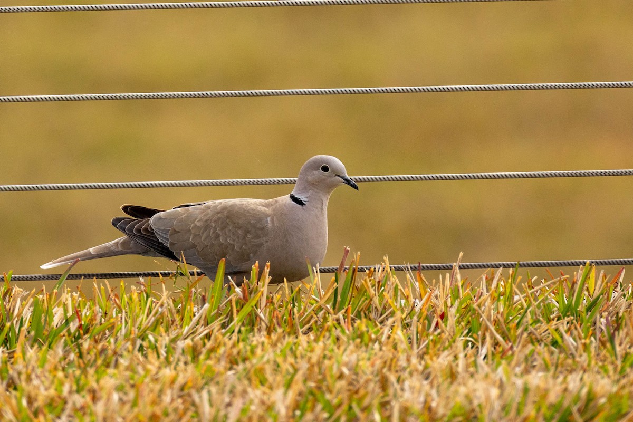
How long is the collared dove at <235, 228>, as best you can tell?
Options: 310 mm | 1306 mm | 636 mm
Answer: 310 mm
